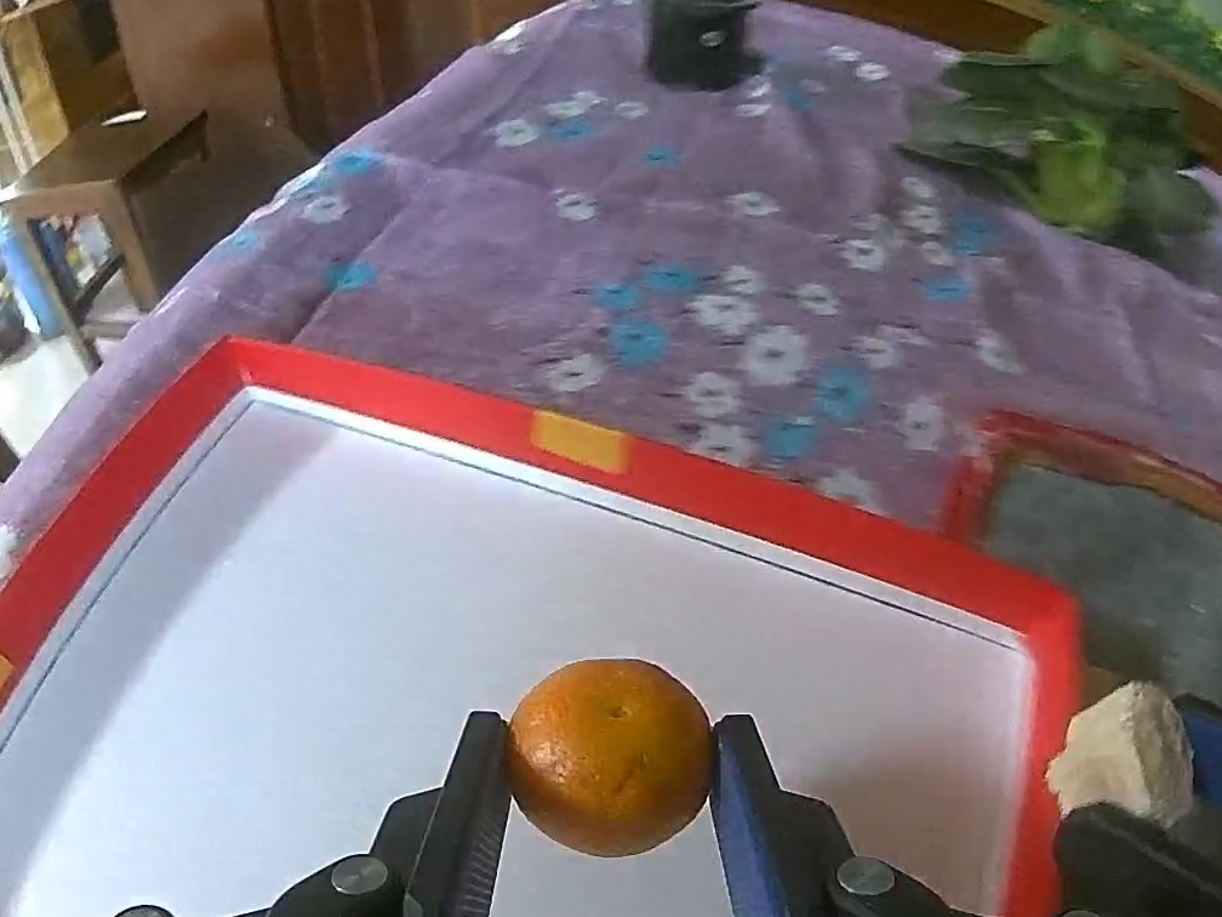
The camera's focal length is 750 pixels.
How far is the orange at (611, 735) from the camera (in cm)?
11.7
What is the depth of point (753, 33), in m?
0.44
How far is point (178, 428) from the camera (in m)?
0.20
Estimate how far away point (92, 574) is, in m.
0.18
